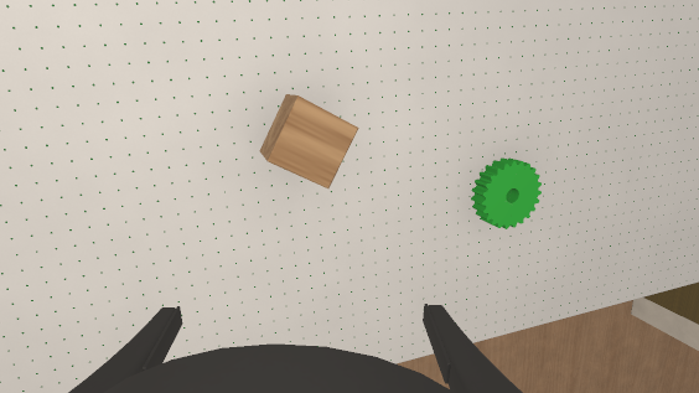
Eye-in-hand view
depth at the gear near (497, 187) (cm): 25.8
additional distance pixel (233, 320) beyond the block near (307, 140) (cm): 4.7
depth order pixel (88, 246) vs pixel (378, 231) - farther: pixel (378, 231)
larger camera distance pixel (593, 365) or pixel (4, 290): pixel (593, 365)
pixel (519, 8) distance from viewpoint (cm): 24.5
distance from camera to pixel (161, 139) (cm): 20.0
